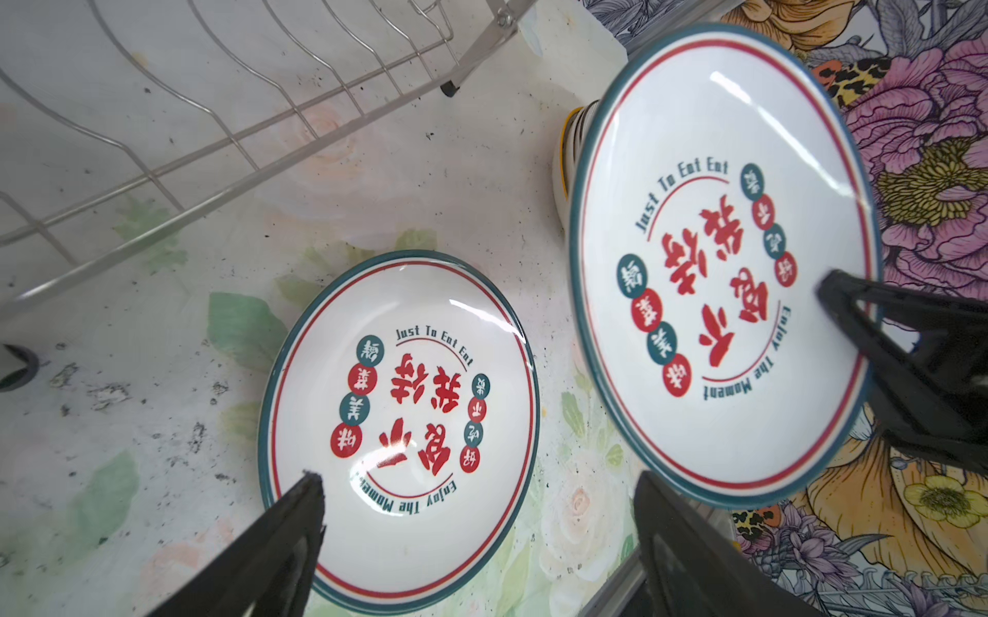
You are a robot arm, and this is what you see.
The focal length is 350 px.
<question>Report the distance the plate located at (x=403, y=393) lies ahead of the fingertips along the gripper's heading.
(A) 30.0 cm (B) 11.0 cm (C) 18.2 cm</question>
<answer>(B) 11.0 cm</answer>
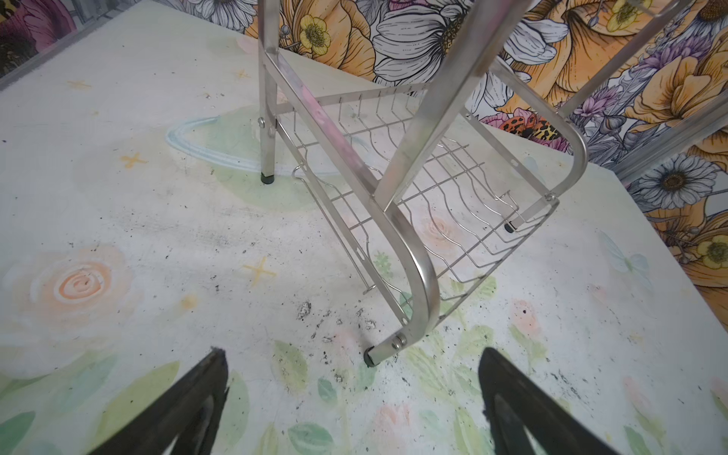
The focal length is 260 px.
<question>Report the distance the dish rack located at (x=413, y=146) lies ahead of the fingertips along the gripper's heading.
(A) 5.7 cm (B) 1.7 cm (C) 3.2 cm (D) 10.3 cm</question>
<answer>(A) 5.7 cm</answer>
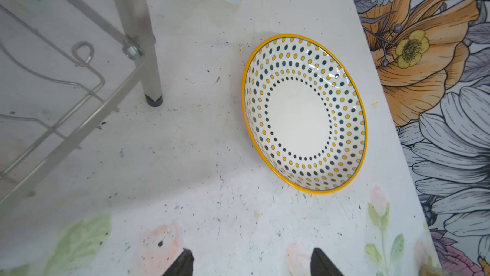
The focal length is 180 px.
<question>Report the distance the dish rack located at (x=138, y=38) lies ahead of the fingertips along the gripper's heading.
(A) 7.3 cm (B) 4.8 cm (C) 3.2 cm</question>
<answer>(A) 7.3 cm</answer>
